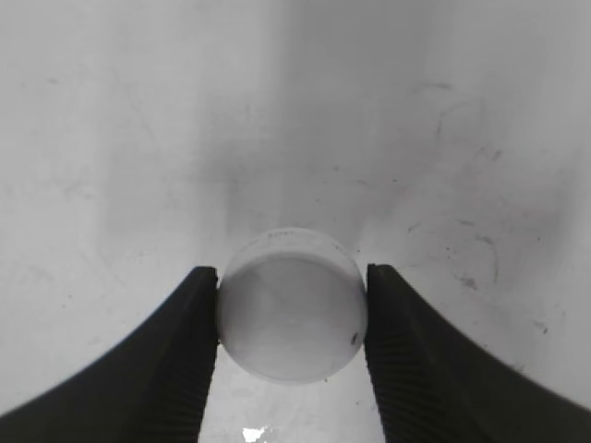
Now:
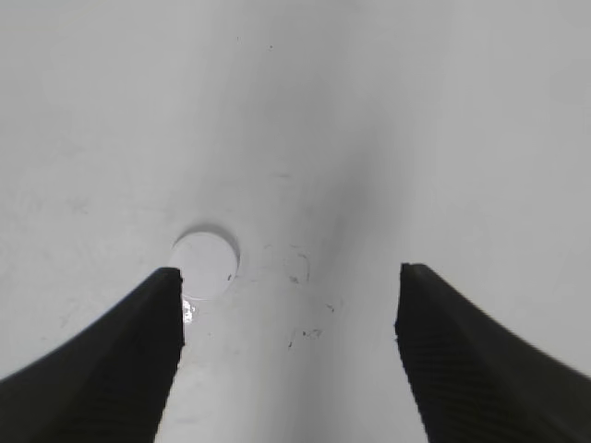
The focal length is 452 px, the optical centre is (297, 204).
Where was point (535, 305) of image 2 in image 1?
out of view
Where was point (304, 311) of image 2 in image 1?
[490, 334]
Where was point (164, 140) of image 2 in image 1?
[197, 46]
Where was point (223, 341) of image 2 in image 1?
[349, 389]
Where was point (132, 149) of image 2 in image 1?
[140, 72]
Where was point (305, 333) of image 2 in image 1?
hidden
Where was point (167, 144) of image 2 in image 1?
[203, 53]
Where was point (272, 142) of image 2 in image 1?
[414, 16]
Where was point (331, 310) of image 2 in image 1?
[543, 329]
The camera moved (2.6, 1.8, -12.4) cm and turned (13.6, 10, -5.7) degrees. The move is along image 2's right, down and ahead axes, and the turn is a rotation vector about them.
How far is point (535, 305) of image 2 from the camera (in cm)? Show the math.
In image 1: out of view, so can't triangulate
Estimated depth ≈ 28.4 cm
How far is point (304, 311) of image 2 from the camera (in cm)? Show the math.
In image 1: (490, 334)
Lens distortion: small
Without the rotation = (490, 334) rotated by (-13.6, -10, 5.7) degrees = (398, 466)
Parallax in y = 466 - 311 = 155 px
Pixels from centre = 466 - 204 = 262 px
Depth = (focal length * move down - pixels from centre * move ahead) / parallax = (452 * 1.8 - 262 * (-12.4)) / 155 = (813.6 - (-3248.8)) / 155 = 4062.4 / 155 = 26.2 cm
